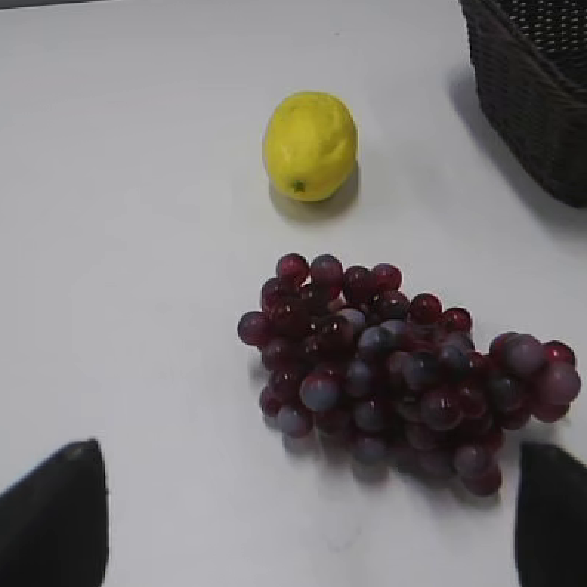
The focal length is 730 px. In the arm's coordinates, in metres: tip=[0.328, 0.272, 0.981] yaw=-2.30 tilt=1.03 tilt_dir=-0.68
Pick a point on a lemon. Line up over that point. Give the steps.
Lemon: pixel (311, 147)
Spot straight below the gripper: below the image
Error right in the image ≈ -0.010 m
Error up in the image ≈ 0.301 m
Image right, in the arm's axes = (cos(yaw), sin(yaw)) = (cos(-2.30), sin(-2.30)) = (-0.666, -0.746)
Image up, in the arm's axes = (-sin(yaw), cos(yaw)) = (0.746, -0.666)
Move = error right * image right + error up * image up = -0.010 * (-0.666, -0.746) + 0.301 * (0.746, -0.666) = (0.231, -0.193) m
Target = tip + move = (0.328, 0.272) + (0.231, -0.193) = (0.559, 0.079) m
Distance to move = sqrt(0.231^2 + (-0.193)^2) = 0.301 m
Lined up already (within 0.02 m)? 0.301 >= 0.02, so no
